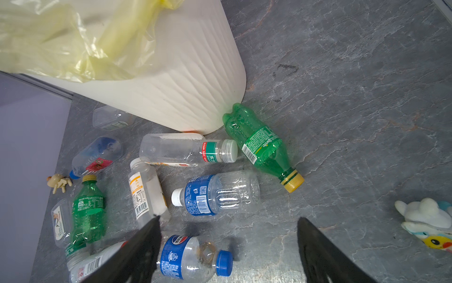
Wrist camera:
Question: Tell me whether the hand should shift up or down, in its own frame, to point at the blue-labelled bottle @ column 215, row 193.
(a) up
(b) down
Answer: b

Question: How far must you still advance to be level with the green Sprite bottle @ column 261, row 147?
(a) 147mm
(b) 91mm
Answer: a

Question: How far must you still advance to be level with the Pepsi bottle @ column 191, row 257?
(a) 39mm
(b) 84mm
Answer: b

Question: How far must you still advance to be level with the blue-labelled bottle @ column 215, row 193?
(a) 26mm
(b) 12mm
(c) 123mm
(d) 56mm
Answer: c

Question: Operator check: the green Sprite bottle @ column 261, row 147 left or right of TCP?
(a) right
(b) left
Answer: a

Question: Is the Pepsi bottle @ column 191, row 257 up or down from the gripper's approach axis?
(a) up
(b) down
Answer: b

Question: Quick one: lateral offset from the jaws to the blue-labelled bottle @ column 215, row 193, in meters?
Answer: 0.019m to the left

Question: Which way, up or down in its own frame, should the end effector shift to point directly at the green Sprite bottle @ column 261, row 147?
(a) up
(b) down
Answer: b

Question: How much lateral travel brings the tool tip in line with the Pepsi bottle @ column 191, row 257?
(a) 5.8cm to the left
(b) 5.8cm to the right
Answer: a

